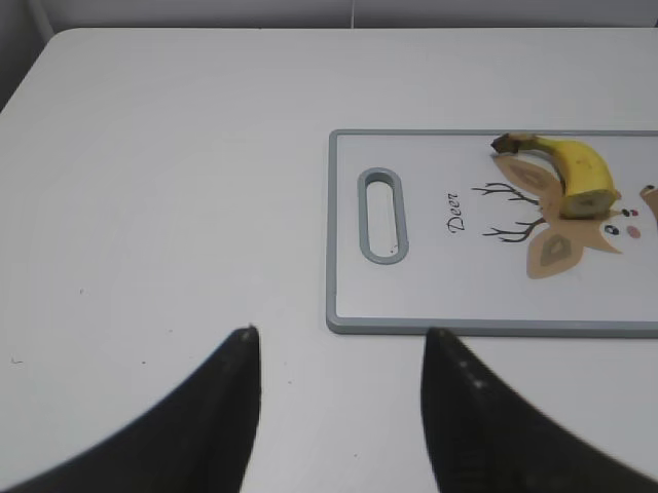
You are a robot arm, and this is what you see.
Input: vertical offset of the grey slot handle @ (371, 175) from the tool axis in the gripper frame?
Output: Move 0.044 metres down.
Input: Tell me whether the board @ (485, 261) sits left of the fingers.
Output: nope
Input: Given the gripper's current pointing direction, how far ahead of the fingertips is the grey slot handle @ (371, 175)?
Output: The grey slot handle @ (371, 175): 0.361 metres.
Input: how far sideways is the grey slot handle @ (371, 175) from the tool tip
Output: 0.033 metres right, approximately.
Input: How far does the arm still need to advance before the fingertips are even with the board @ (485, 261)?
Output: Roughly 0.273 metres.
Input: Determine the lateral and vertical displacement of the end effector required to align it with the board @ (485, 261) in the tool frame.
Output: Move 0.120 metres right and 0.094 metres down.
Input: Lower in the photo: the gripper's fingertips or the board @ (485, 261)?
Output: In the photo, the gripper's fingertips appear lower than the board @ (485, 261).
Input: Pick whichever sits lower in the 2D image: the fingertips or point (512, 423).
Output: In the 2D image, point (512, 423) appears lower than the fingertips.
